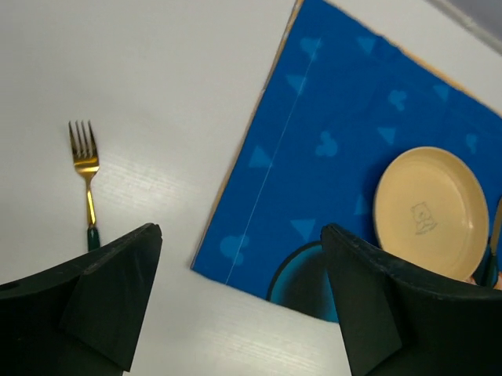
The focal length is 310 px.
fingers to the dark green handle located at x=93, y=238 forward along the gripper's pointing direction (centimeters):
7.6
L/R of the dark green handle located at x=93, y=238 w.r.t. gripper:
left
